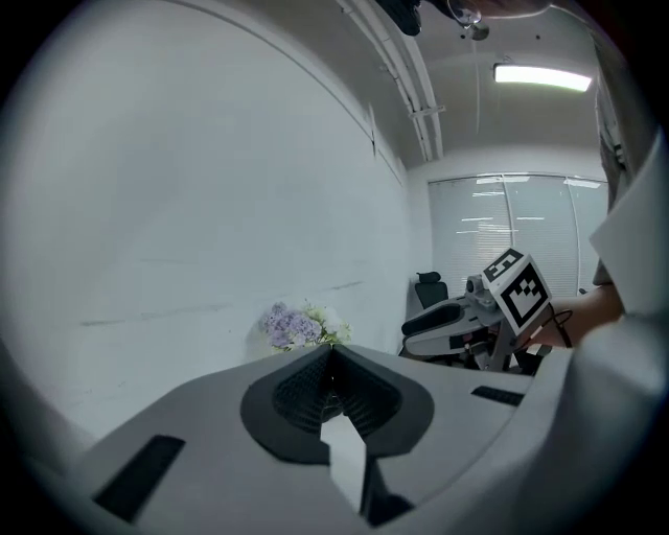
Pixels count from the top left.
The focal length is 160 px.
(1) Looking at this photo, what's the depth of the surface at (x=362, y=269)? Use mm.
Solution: 808 millimeters
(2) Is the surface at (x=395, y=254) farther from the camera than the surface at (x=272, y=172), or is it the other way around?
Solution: the surface at (x=395, y=254)
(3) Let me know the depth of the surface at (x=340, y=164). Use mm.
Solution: 661 millimeters
